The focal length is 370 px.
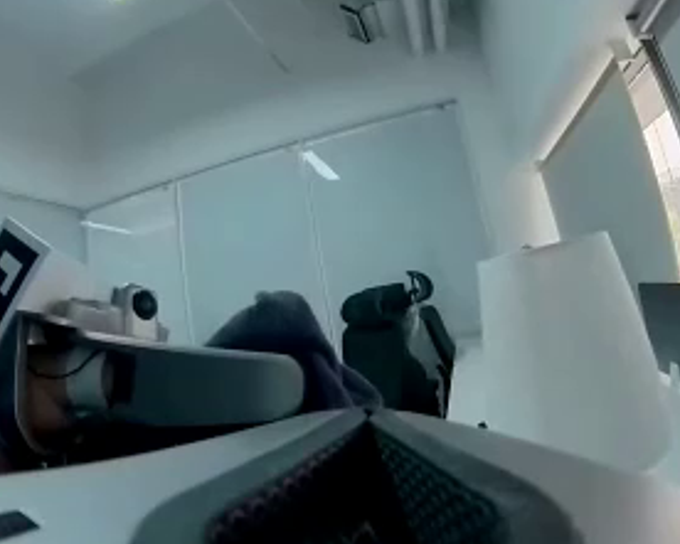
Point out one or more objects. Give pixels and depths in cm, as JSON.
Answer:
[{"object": "lamp shade", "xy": [577, 333], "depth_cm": 22.4}]

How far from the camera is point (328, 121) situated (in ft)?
9.471

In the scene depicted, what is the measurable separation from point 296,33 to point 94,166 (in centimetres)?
263.8

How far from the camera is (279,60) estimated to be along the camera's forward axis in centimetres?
287.3

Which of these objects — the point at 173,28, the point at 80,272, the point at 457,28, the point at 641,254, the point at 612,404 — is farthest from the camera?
the point at 173,28

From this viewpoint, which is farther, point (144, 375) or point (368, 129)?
point (368, 129)

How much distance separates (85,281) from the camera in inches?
7.19

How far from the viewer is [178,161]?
10.884ft

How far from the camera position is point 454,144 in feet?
8.553

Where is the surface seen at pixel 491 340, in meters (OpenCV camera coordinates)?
(0.116, 0.055, 0.274)

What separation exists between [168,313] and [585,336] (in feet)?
11.723

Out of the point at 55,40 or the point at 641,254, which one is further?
the point at 55,40

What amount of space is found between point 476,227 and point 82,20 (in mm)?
3885

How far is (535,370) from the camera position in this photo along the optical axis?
0.236 m

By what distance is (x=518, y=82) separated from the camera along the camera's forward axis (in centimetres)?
181.6

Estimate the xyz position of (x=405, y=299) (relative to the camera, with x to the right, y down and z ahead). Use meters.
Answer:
(0.352, 0.150, 2.001)

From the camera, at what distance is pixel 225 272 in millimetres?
3149

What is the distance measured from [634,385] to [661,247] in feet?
3.672
